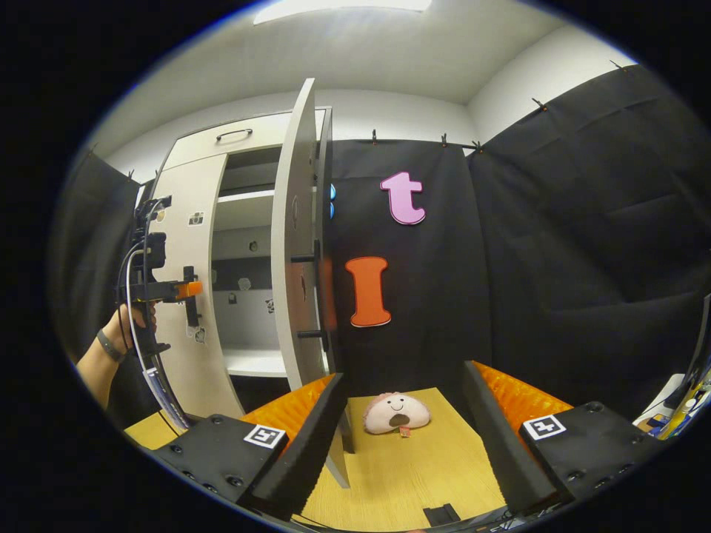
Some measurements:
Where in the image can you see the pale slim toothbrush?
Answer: No pale slim toothbrush visible.
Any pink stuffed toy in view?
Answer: Yep.
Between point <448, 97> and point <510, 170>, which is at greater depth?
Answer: point <448, 97>
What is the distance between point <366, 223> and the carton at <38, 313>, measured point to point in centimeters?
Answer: No carton in view.
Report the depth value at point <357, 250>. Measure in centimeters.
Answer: 95.8
